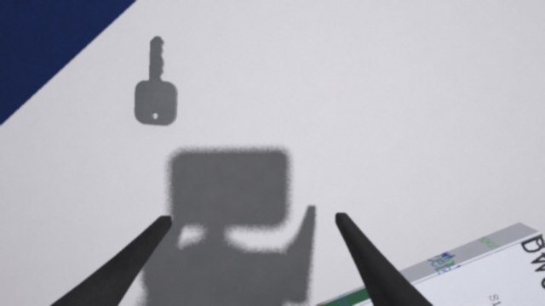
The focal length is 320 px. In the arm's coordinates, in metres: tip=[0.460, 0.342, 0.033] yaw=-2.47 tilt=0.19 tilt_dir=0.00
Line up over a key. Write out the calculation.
Key: at (156, 91)
Where the gripper would land: (272, 192)
Gap right in the picture ≈ -0.068 m
Gap up in the picture ≈ 0.059 m
Picture right, in the arm's axes = (cos(yaw), sin(yaw)) = (cos(-2.47), sin(-2.47)) = (-0.783, -0.622)
Picture up, in the arm's axes = (-sin(yaw), cos(yaw)) = (0.622, -0.783)
Move = gap right × picture right + gap up × picture up = -0.068 × (-0.783, -0.622) + 0.059 × (0.622, -0.783) = (0.090, -0.004) m
Goal = tip + move = (0.460, 0.342) + (0.090, -0.004) = (0.550, 0.338) m
Length of the move = √(0.090² + (-0.004)²) = 0.090 m
Lined up already (within 0.02 m)? 0.090 ≥ 0.02, so no
